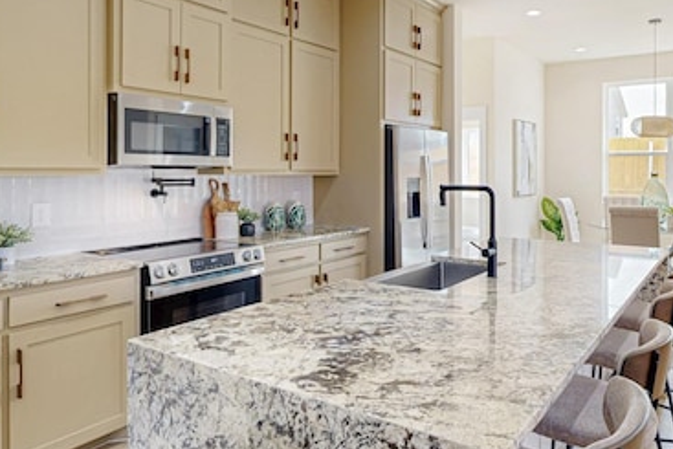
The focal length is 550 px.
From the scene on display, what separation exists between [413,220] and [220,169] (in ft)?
4.97

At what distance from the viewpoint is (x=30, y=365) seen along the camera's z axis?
2.41 meters

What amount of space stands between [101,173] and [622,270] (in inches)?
98.4

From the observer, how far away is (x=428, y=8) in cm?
451

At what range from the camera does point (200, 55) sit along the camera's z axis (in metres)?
3.14

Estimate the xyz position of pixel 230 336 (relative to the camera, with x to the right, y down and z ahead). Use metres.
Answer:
(-0.26, 0.28, 1.48)

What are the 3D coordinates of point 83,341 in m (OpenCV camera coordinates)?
(-1.08, 0.49, 2.57)

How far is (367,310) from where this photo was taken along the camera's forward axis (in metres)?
1.70

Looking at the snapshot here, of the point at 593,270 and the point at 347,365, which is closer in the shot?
the point at 347,365

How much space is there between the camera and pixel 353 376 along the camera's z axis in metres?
1.17

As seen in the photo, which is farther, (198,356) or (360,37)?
(360,37)

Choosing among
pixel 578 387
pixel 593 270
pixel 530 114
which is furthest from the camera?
pixel 530 114

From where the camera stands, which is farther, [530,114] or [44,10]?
[530,114]

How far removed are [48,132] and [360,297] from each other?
168 centimetres

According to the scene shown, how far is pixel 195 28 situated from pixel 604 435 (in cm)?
275

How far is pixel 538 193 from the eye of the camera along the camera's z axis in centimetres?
737

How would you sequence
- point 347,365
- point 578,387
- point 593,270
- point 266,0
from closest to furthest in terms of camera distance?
1. point 347,365
2. point 578,387
3. point 593,270
4. point 266,0

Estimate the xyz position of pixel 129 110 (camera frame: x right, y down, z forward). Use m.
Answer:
(-1.02, -0.57, 2.81)

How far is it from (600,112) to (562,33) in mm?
1864

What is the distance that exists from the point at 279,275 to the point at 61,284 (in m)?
1.24

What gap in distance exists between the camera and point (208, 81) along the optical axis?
3.20 metres

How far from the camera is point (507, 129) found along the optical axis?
6.29 meters

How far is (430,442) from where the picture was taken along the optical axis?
36.0 inches
